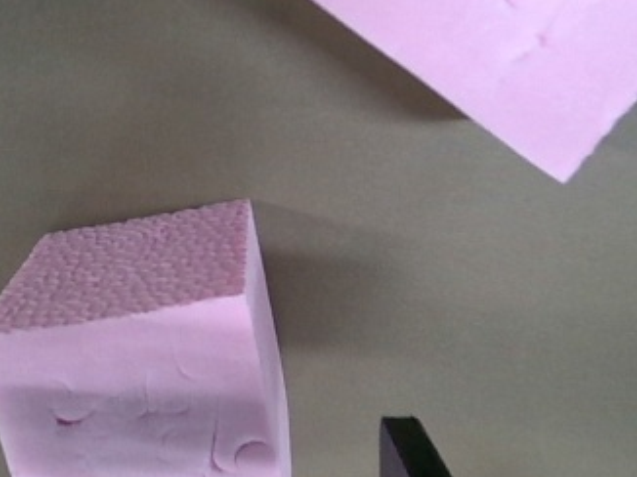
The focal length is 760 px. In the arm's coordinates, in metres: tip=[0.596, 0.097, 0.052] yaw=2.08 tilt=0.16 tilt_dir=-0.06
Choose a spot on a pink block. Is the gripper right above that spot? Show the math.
Pink block: pixel (147, 399)
Where the gripper would land: (158, 433)
Error right in the picture ≈ -0.001 m
Error up in the picture ≈ 0.010 m
Picture right, in the arm's axes = (cos(yaw), sin(yaw)) = (cos(2.08), sin(2.08)) = (-0.487, 0.873)
Picture up, in the arm's axes = (-sin(yaw), cos(yaw)) = (-0.873, -0.487)
Move = error right · picture right + error up · picture up = -0.001 · (-0.487, 0.873) + 0.010 · (-0.873, -0.487) = (-0.008, -0.006) m
Goal = tip + move = (0.596, 0.097) + (-0.008, -0.006) = (0.588, 0.091) m
Length of the move = √((-0.008)² + (-0.006)²) = 0.010 m
Lined up (within 0.02 m)? 0.010 < 0.02, so yes
